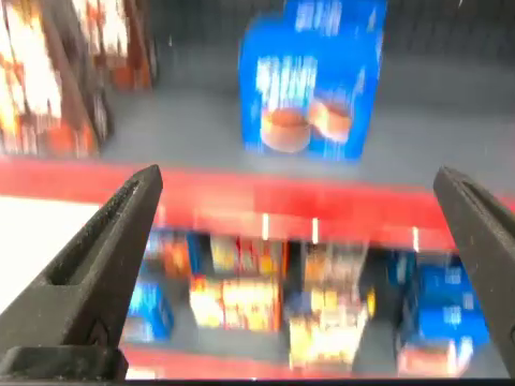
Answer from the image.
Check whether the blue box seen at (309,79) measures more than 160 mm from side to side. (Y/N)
N

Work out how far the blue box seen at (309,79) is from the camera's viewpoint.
10.7 in

